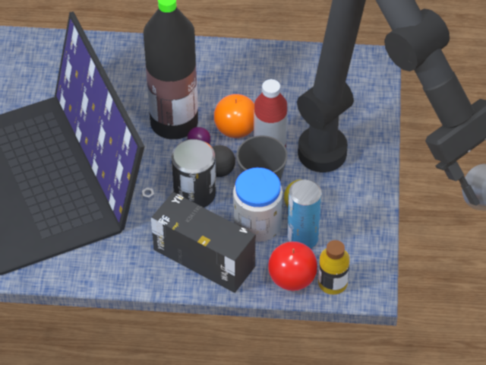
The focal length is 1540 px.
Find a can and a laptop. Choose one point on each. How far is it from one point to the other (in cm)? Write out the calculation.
Can: at (304, 213), depth ≈ 253.8 cm
Laptop: at (66, 163), depth ≈ 272.8 cm
Gap in the image plane ≈ 42.3 cm
Depth gap = 272.8 − 253.8 = 19.0 cm
Distance = √(gap in the image plane² + depth gap²) = √(42.3² + 19.0²) = 46.4 cm
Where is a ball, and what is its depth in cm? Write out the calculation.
Location: (223, 160)
Opposite edges: (222, 145), (226, 175)
Size in pixels = √((226 − 222)² + (175 − 145)²) = 30 px
Physical size ≈ 5.3 cm
Depth = focal length × physical size ÷ size in pixels = 1540 × 5.3 ÷ 30 = 272.1 cm
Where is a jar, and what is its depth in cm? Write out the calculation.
Location: (258, 203)
Opposite edges: (258, 168), (258, 241)
Size in pixels = 241 − 168 = 73 px
Physical size ≈ 12.8 cm
Depth = focal length × physical size ÷ size in pixels = 1540 × 12.8 ÷ 73 = 270.0 cm
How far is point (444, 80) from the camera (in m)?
2.308
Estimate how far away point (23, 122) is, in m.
2.788
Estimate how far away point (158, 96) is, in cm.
269.5
